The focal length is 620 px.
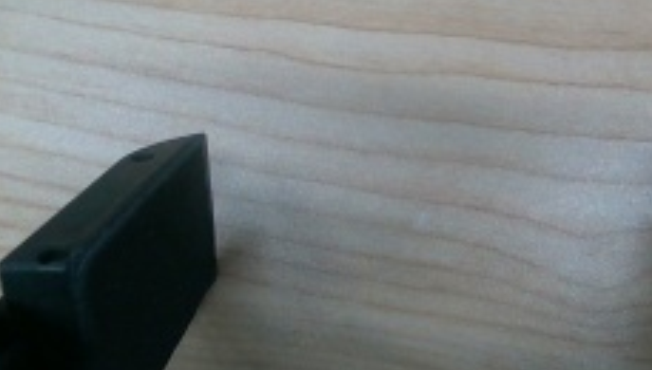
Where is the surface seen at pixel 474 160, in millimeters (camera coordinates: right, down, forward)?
(29, -5, 117)

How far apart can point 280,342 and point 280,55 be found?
0.057m

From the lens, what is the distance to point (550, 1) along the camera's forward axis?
0.124 meters

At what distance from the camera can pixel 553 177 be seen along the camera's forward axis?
0.114 m

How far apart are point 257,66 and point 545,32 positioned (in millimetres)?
60

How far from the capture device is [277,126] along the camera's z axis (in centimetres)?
12.5

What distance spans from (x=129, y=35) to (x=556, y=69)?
90 millimetres

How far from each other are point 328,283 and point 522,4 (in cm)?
6.9

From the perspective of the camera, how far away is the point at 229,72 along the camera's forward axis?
129 millimetres

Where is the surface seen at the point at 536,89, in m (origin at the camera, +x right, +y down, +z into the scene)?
(0.042, -0.019, 0.119)

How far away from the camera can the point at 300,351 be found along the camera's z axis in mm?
113

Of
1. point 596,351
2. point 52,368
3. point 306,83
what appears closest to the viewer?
point 52,368

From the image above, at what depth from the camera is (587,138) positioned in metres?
0.115

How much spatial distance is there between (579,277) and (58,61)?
114 mm

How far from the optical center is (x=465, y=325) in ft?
0.360

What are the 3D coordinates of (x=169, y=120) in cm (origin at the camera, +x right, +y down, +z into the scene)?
(-3.1, -1.3, 12.8)

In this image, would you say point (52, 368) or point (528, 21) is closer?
point (52, 368)

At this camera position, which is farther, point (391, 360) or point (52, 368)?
point (391, 360)

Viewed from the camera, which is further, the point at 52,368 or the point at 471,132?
the point at 471,132

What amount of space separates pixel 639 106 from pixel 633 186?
0.017 meters

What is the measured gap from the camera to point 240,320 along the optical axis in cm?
11.6

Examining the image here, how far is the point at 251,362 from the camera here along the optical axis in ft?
0.372

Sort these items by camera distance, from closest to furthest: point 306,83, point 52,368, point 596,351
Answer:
1. point 52,368
2. point 596,351
3. point 306,83
